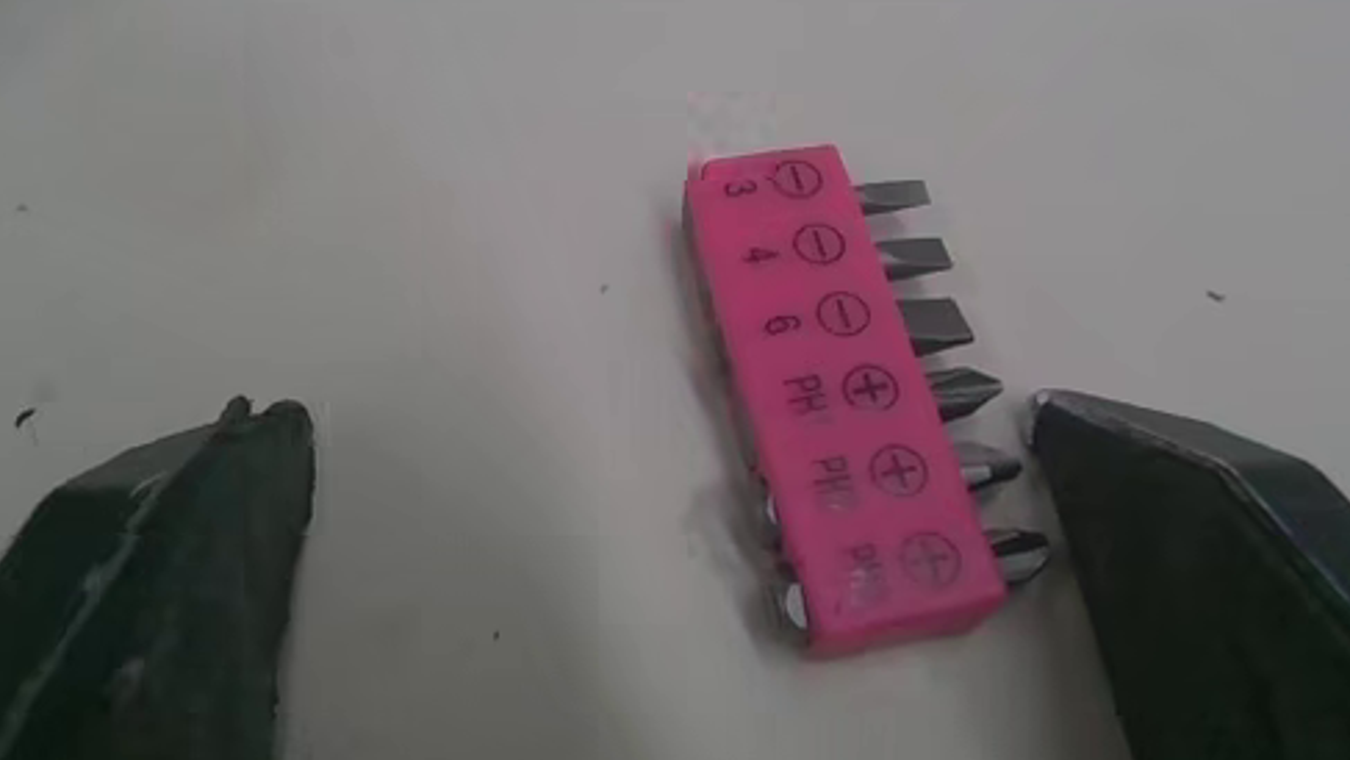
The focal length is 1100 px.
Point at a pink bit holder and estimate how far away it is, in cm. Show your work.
Position in the image: (846, 389)
Edge pixels: (764, 154), (914, 636)
Apparent span = sqrt((914 - 764)^2 + (636 - 154)^2) = 505 px
Real span ≈ 4.6 cm
Distance = focal length * real span / apparent span = 1100 * 4.6 / 505 = 10.0 cm
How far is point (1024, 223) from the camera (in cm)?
11.1
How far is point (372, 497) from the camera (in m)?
0.098
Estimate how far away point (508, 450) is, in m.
0.100
